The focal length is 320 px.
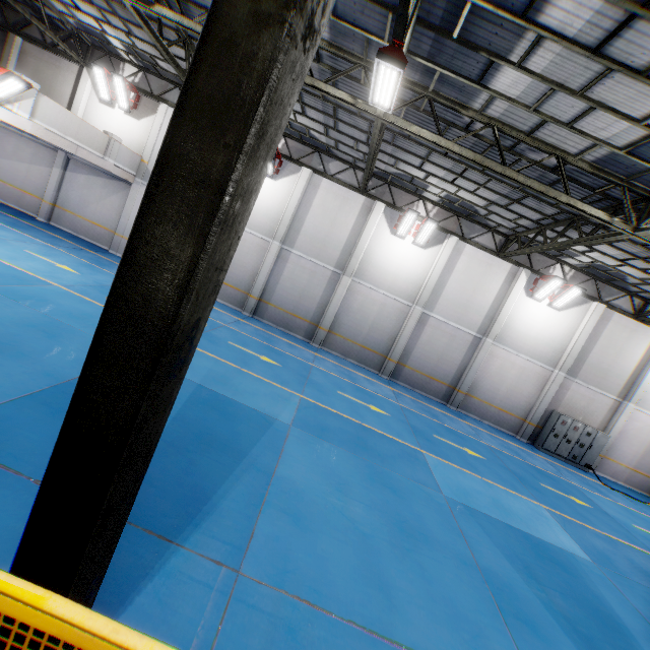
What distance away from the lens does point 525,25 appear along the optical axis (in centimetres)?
587

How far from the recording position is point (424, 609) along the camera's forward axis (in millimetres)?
4430

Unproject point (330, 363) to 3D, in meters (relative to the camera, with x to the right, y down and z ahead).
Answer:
(0.26, 1.79, 15.23)

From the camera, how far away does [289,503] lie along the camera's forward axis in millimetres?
5258

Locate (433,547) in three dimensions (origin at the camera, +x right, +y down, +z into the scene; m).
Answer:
(1.91, 3.94, 5.75)

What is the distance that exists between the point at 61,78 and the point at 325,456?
2245 cm

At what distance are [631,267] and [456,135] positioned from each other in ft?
32.4

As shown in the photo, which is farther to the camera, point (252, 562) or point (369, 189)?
point (369, 189)

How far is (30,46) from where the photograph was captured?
1638 centimetres

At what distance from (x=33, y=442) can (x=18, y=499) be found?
3.19ft

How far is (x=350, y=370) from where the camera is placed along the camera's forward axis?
1564 centimetres

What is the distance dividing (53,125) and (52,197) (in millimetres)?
6706

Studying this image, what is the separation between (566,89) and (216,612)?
415 inches

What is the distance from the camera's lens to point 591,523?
10219mm

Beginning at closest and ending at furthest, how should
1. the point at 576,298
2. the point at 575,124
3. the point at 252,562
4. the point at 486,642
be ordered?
the point at 252,562 < the point at 486,642 < the point at 575,124 < the point at 576,298

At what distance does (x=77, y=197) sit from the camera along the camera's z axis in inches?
677

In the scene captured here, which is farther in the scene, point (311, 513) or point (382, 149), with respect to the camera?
point (382, 149)

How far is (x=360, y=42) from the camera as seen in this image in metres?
8.12

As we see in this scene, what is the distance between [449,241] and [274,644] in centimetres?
1629

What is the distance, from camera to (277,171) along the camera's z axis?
53.7 feet

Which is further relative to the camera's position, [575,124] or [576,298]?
[576,298]

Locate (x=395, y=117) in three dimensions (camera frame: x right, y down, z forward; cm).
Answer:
(190, -558, 873)

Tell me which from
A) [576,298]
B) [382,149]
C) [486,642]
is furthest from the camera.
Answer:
[576,298]
